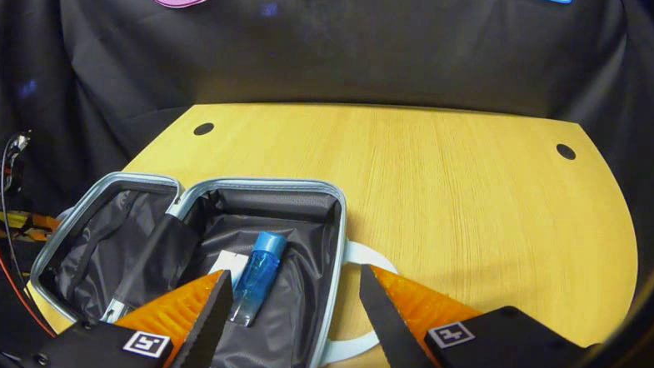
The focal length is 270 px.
Q1. The spot at 262,246 is how far from the blue bottle at 258,278? Round it.
A1. ~5 cm

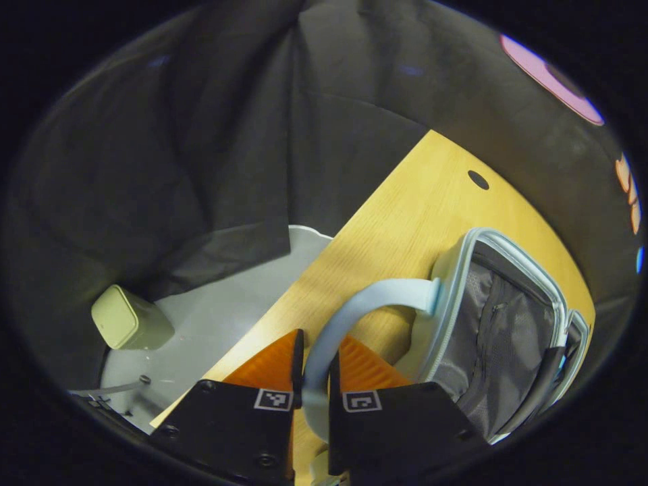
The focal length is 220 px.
Q2. The light floor at 212,318 is how far from the black cloth wall at 192,135? Round it.
A2. ~59 cm

